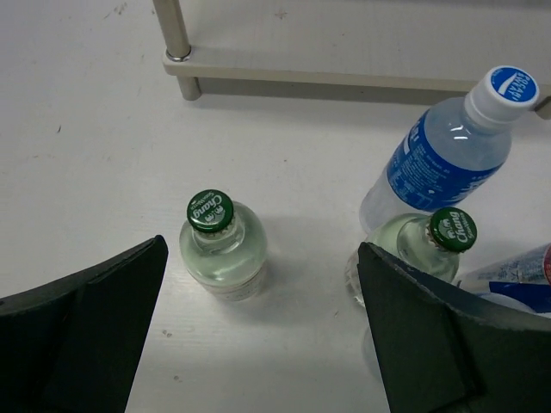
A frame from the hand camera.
side shift to align with the metal leg at (x=169, y=12) (inches) ... 3.9 left
lateral correction for the green cap at (x=211, y=206) ... left
range to the metal leg at (x=169, y=12) (inches) ... 12.5
